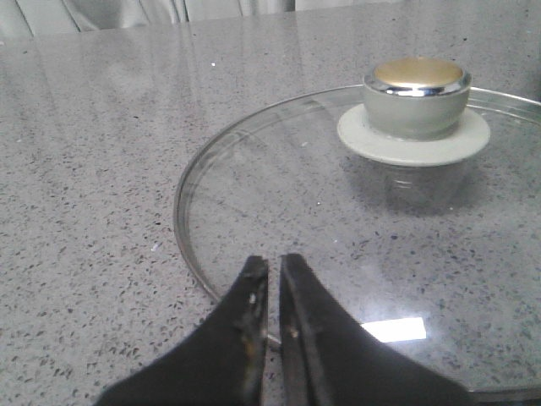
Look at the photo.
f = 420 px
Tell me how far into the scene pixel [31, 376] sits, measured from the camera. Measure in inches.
About 6.0 in.

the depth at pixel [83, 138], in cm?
About 31.3 cm.

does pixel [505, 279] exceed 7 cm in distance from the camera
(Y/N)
Y.

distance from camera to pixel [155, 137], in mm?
About 304 mm.

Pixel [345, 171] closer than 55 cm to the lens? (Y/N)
Y.

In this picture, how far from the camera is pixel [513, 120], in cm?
About 27.8 cm.

